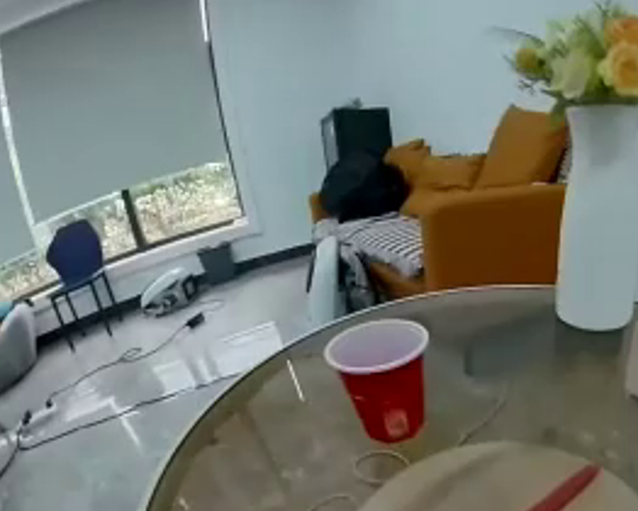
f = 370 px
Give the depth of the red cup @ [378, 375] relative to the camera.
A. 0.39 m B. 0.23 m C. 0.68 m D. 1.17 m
B

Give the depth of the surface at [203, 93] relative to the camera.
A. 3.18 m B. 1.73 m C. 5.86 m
A

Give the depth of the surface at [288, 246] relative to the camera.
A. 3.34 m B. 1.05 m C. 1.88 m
A

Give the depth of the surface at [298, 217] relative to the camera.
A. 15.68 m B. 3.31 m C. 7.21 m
B

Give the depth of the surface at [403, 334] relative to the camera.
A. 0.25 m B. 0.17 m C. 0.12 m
A

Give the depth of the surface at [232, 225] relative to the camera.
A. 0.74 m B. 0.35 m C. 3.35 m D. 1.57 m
C

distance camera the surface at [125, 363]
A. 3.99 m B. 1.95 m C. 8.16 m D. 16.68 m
B

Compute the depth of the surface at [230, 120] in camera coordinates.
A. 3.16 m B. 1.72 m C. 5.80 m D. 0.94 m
A

